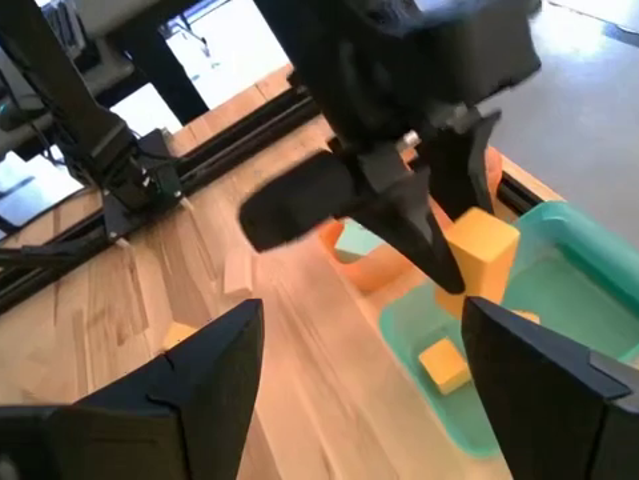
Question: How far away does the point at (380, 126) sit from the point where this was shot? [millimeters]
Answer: approx. 195 millimeters

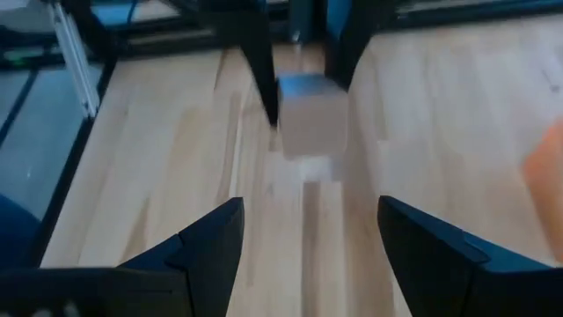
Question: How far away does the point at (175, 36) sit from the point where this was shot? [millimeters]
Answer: approx. 460 millimeters

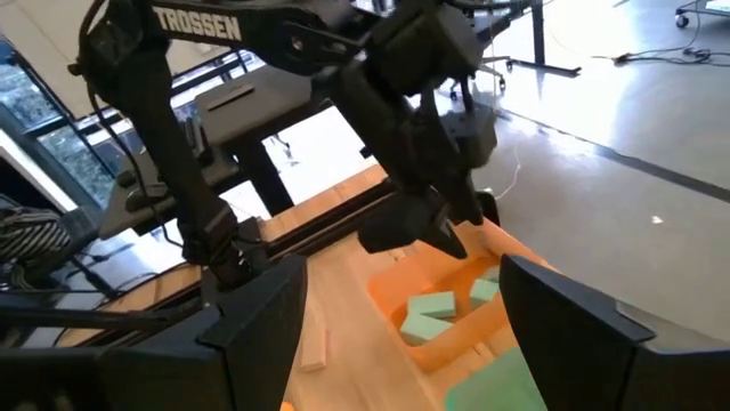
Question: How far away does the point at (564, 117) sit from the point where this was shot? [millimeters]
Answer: approx. 2458 millimeters

